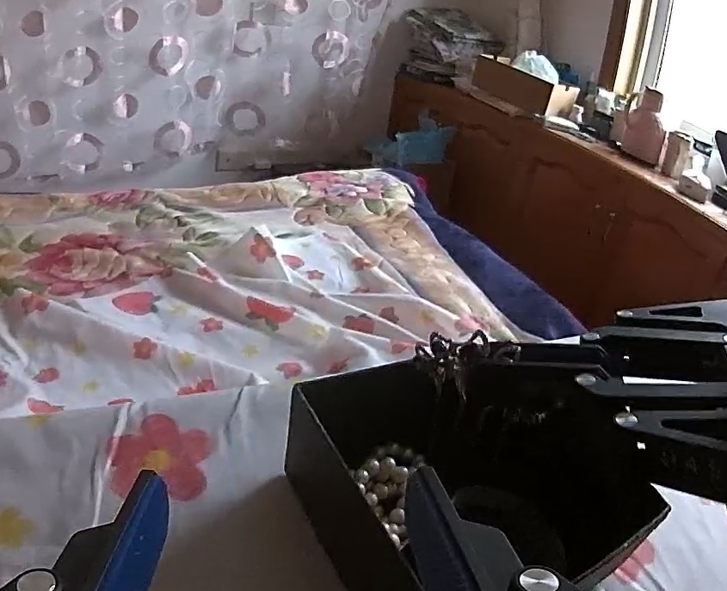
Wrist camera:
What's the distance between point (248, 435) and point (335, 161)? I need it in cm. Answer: approximately 196.2 cm
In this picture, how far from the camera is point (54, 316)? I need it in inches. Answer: approximately 27.4 in
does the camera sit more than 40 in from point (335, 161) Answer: yes
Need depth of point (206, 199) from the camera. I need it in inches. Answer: approximately 46.1 in
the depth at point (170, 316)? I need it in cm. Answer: approximately 76.9 cm
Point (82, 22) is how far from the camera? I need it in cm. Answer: approximately 142.1 cm
